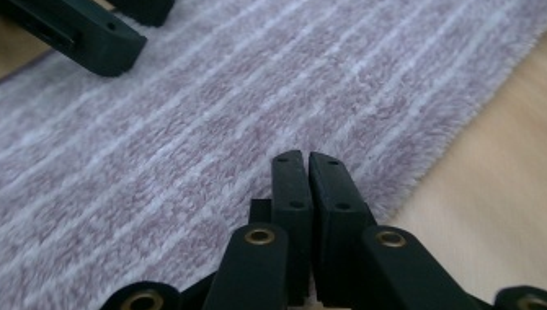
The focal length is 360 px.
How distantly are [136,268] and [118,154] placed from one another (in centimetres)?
4.6

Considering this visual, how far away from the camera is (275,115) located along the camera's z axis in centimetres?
13.3

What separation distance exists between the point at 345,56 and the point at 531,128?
7.4 cm

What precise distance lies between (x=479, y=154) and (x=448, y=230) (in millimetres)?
31

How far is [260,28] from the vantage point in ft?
0.547

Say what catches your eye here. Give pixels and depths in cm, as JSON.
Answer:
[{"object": "towel", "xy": [175, 128], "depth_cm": 13.3}]

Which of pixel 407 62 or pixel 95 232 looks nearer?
pixel 95 232

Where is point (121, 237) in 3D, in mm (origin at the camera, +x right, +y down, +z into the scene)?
(-44, 24, 103)

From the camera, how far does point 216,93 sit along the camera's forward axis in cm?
14.3

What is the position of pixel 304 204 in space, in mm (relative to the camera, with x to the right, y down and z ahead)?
(7, 11, 77)

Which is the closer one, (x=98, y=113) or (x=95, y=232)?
(x=95, y=232)

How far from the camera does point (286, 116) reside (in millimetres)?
132

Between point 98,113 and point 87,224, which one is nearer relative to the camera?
point 87,224

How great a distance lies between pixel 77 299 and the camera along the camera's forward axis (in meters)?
0.095

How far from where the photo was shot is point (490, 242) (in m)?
0.108

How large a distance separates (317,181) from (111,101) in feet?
0.348

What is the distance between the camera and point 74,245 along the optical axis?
4.03 inches

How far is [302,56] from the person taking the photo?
0.500 feet
